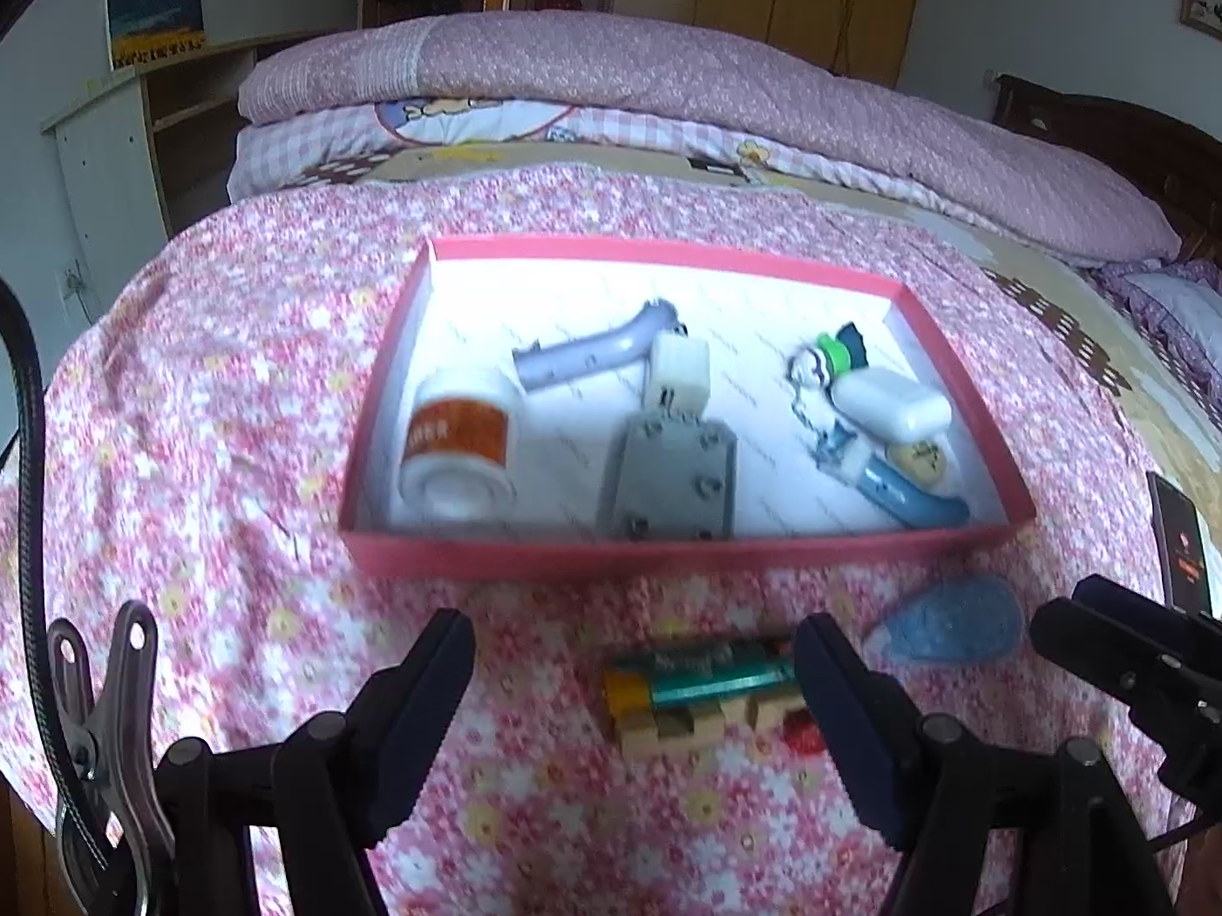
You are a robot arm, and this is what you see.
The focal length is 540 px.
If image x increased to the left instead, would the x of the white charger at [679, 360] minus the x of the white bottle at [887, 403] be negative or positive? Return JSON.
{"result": "positive"}
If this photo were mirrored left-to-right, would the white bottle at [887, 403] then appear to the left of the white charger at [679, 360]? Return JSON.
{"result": "yes"}
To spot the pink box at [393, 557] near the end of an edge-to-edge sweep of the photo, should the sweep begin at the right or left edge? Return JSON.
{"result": "right"}
